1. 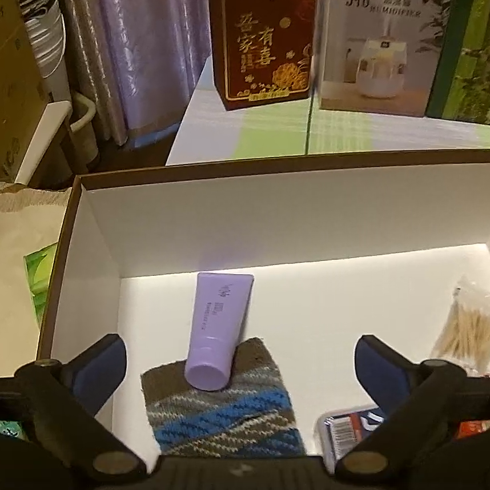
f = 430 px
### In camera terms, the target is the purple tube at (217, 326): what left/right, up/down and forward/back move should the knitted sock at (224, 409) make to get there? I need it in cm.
0.5 cm to the left, then 4.9 cm up, then 2.6 cm forward.

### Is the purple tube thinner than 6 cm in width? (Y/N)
Y.

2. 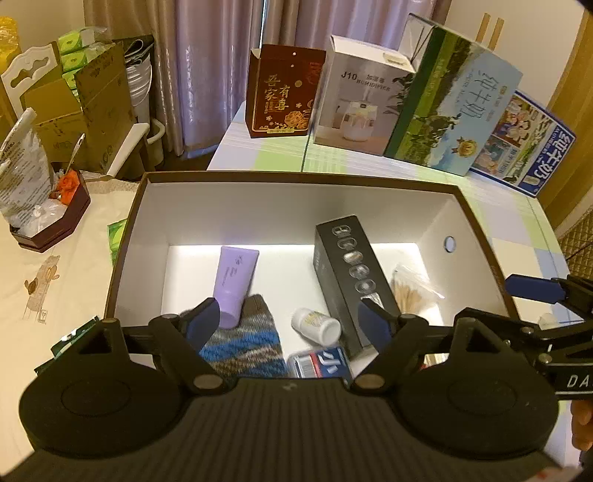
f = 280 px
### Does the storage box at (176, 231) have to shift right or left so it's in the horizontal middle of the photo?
Right.

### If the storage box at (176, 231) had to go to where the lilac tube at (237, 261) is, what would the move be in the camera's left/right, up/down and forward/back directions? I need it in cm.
7.0 cm to the right, then 3.2 cm down, then 0.3 cm forward.

